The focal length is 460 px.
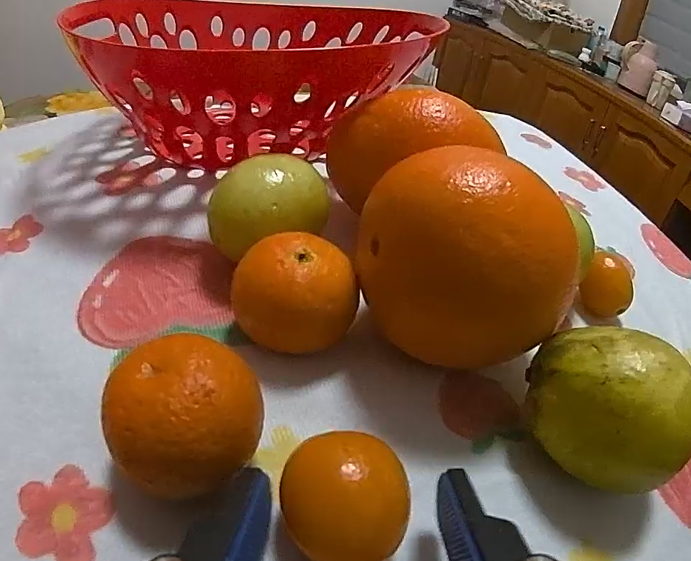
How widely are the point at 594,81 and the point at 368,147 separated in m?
1.623

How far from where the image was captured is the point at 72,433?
0.410 feet

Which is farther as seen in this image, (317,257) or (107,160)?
(107,160)

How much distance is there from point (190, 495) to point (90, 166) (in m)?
0.244

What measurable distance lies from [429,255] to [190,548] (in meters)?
0.099

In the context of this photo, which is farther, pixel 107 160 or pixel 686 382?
pixel 107 160

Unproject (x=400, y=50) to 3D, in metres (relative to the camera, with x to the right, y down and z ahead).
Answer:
(0.027, -0.119, 0.211)

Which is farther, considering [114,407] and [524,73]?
[524,73]

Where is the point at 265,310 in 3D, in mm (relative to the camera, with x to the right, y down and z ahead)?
(-26, 9, 148)

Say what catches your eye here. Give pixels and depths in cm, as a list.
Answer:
- small tangerine [344, 500]: 9.5 cm
- red basket [253, 70]: 18.8 cm

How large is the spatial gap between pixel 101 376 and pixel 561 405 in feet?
0.513

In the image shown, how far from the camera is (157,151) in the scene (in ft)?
0.857

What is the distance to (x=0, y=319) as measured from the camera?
0.156m

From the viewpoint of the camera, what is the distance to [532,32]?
1.562 metres

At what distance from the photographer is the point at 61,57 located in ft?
5.181

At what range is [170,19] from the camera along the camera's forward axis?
0.326m

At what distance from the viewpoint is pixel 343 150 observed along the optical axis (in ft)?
0.686

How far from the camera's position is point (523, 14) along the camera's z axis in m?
1.532
